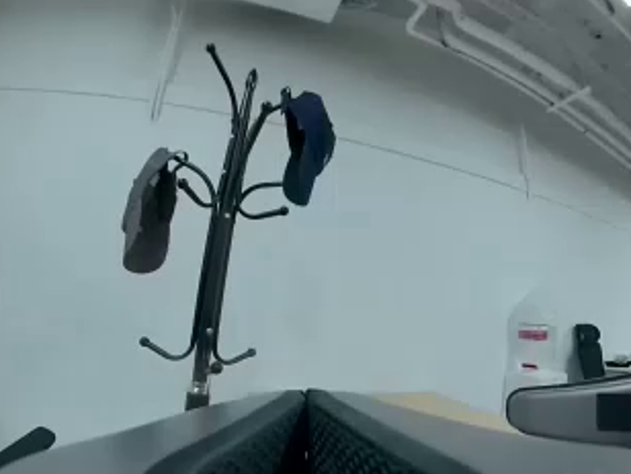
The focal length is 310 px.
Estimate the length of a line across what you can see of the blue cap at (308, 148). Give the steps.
Real size ≈ 25.5 cm
Endpoints: (307, 92), (310, 197)
Size in pixels = √((310 - 307)² + (197 - 92)²) = 105 px
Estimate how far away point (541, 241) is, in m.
2.012
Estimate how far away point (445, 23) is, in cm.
163.8
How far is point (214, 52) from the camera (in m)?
0.637
